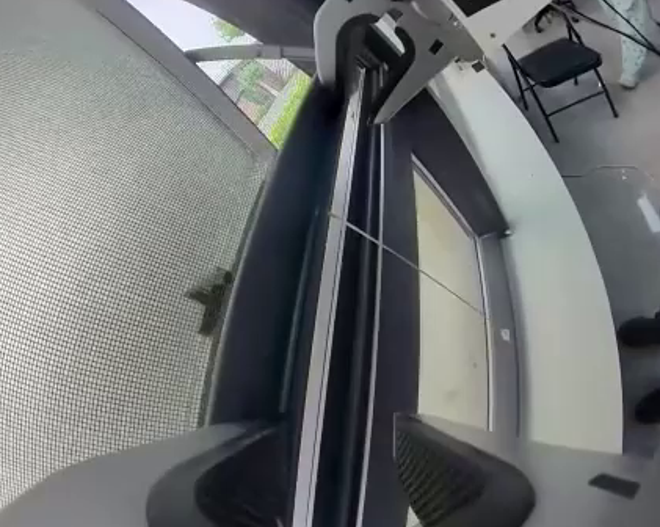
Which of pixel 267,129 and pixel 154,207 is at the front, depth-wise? pixel 154,207
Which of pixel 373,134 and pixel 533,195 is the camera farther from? pixel 533,195
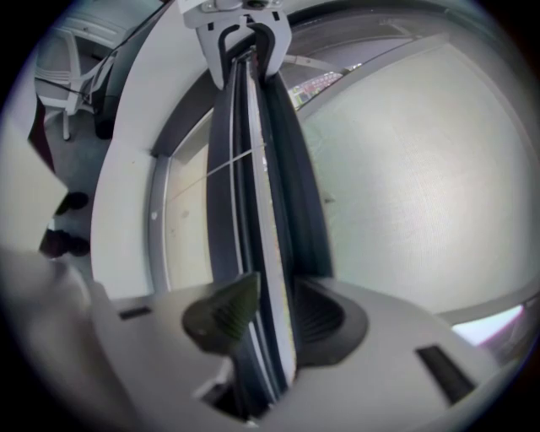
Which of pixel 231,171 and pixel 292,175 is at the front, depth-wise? pixel 292,175
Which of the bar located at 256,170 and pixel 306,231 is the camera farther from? the bar located at 256,170
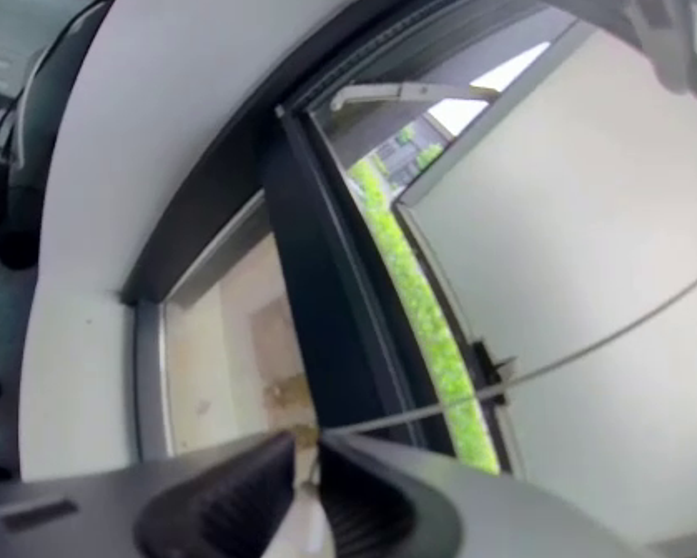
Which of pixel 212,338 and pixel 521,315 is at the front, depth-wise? pixel 521,315
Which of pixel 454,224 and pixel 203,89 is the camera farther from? pixel 454,224
